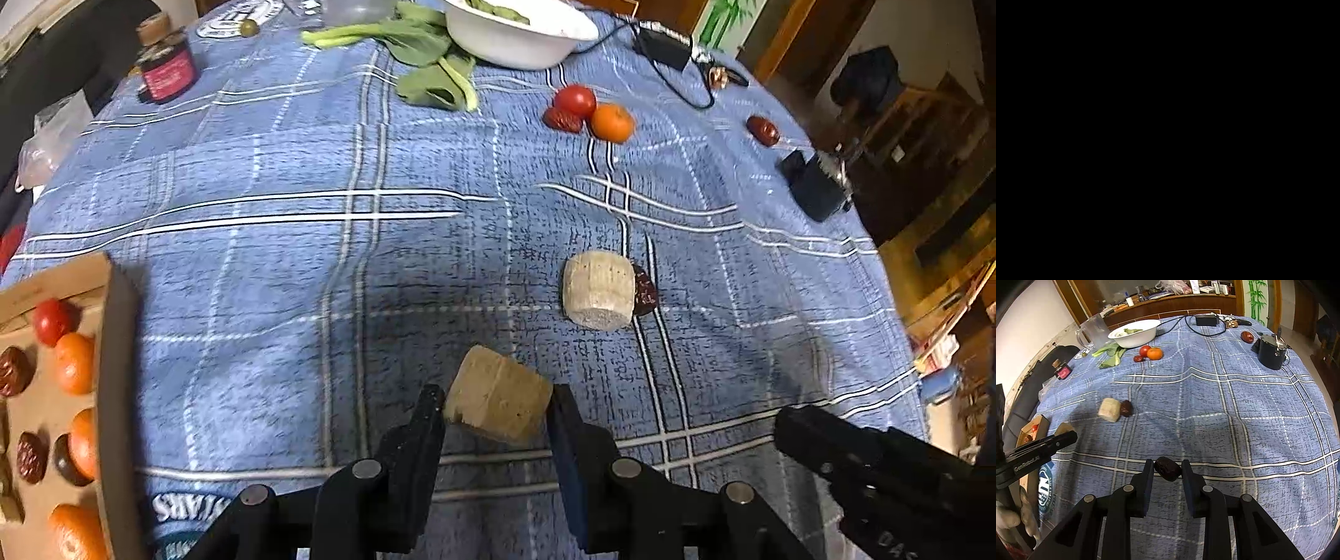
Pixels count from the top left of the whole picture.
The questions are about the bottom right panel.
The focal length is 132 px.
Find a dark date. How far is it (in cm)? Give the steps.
Position in the image: (1167, 471)
Endpoints: (1156, 459), (1178, 477)
Size in the image = sqrt((1178 - 1156)^2 + (477 - 459)^2) = 28 px
Physical size ≈ 2.6 cm
Depth = focal length * physical size / size in the image = 132 * 2.6 / 28 = 12.3 cm
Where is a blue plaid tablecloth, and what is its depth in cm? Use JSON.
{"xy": [1232, 400], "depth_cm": 16.8}
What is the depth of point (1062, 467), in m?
0.18
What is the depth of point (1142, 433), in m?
0.18
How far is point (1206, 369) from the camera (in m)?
0.20
